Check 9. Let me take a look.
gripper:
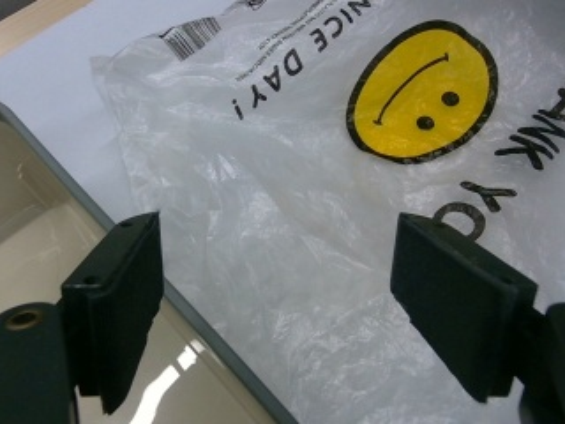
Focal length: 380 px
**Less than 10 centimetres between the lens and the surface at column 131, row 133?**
No.

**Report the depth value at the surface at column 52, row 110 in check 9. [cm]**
Approximately 29.7 centimetres.

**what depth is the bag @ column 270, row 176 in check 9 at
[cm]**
Approximately 25.9 centimetres.

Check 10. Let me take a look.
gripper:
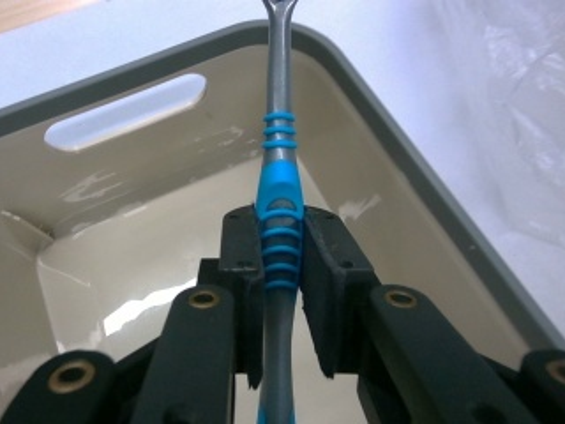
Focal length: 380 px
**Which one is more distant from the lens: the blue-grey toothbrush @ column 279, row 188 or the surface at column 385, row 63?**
The surface at column 385, row 63.

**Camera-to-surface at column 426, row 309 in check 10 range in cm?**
Approximately 6.8 centimetres.

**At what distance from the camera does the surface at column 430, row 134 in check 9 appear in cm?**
Approximately 27.3 centimetres.

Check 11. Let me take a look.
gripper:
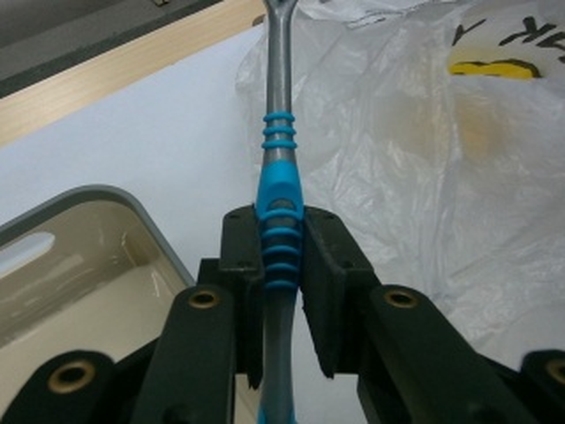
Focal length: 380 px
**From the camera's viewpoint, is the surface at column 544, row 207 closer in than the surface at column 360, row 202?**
No.

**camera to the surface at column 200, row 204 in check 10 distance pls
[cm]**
Approximately 23.1 centimetres.

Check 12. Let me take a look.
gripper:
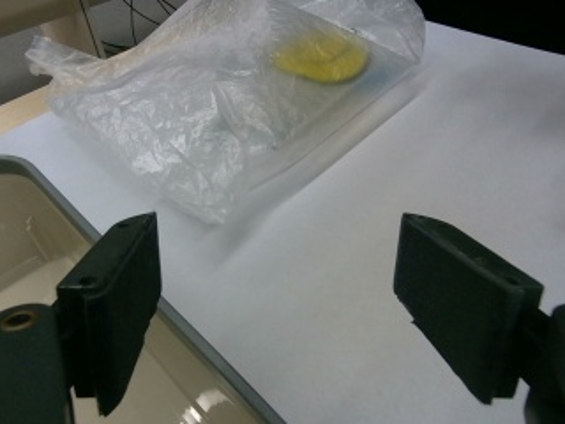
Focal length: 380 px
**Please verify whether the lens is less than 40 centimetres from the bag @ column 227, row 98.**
Yes.

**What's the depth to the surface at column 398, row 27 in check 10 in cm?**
Approximately 30.3 centimetres.

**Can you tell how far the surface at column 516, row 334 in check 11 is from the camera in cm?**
Approximately 28.2 centimetres.

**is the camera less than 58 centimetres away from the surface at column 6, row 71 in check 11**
No.

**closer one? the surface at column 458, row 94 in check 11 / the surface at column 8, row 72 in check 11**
The surface at column 458, row 94 in check 11.

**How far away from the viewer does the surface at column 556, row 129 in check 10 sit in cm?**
Approximately 27.0 centimetres.

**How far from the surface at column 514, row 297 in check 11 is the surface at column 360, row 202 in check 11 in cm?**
Approximately 18.2 centimetres.

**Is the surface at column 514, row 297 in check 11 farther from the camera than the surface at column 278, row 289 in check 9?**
Yes.

